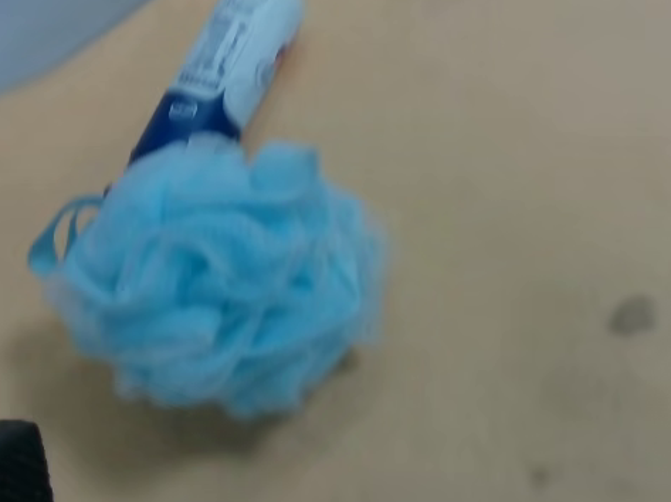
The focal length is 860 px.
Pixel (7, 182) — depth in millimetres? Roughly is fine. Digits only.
534
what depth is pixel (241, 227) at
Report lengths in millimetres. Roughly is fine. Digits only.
346
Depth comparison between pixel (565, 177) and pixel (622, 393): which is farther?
pixel (565, 177)
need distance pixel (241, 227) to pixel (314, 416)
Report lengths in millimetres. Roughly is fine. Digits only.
114
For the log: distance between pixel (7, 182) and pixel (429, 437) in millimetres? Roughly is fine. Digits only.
304
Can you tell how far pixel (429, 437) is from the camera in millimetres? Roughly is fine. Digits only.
396
